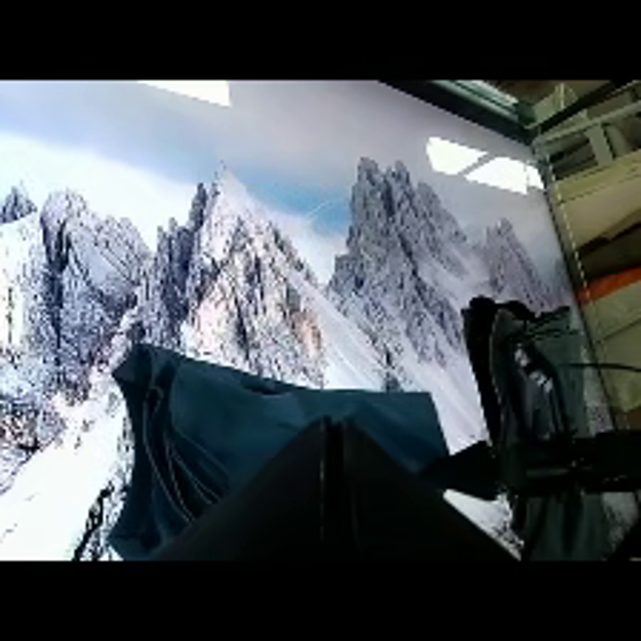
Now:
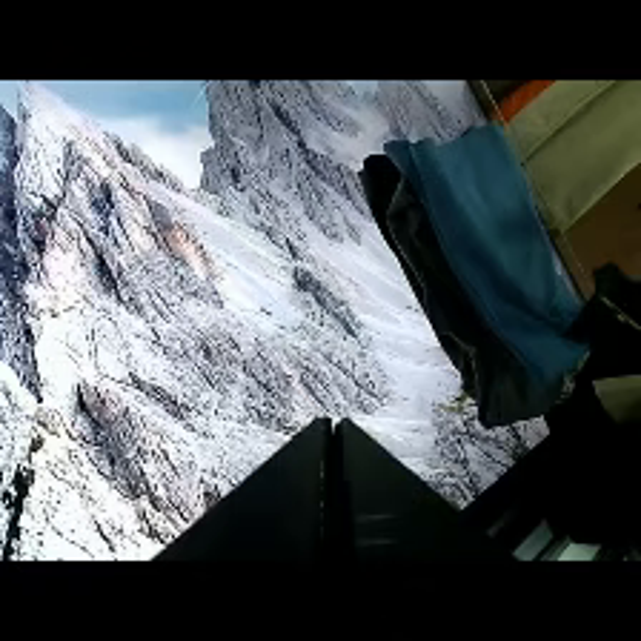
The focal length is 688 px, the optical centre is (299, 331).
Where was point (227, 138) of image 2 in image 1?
[358, 251]
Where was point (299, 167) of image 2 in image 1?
[408, 290]
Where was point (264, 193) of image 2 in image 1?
[377, 304]
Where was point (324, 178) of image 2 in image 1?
[427, 306]
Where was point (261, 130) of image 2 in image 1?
[387, 252]
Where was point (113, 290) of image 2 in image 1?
[244, 348]
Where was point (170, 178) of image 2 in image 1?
[308, 271]
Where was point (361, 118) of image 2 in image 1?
[468, 265]
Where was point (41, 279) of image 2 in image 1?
[194, 322]
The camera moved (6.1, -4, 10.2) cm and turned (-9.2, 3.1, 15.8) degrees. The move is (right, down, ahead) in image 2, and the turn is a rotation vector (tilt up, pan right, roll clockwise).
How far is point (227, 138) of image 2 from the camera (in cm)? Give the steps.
Match in image 1: (358, 251)
Lens distortion: small
Without the rotation = (358, 251) rotated by (9.2, -3.1, -15.8) degrees = (282, 129)
Parallax in x = 282 − 227 = 55 px
Pixels from centre = 282 − 299 = -17 px
Depth = (focal length × move right − pixels from centre × move ahead) ÷ parallax = (688 × 6.1 − (-17) × 10.2) ÷ 55 = (4196.8 − (-173.4)) ÷ 55 = 4370.2 ÷ 55 = 79.5 cm
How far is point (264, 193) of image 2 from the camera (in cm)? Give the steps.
Match in image 1: (377, 304)
Lens distortion: small
Without the rotation = (377, 304) rotated by (9.2, -3.1, -15.8) degrees = (315, 178)
Parallax in x = 315 − 264 = 51 px
Pixels from centre = 315 − 299 = 16 px
Depth = (focal length × move right − pixels from centre × move ahead) ÷ parallax = (688 × 6.1 − 16 × 10.2) ÷ 51 = (4196.8 − 163.2) ÷ 51 = 4033.6 ÷ 51 = 79.1 cm
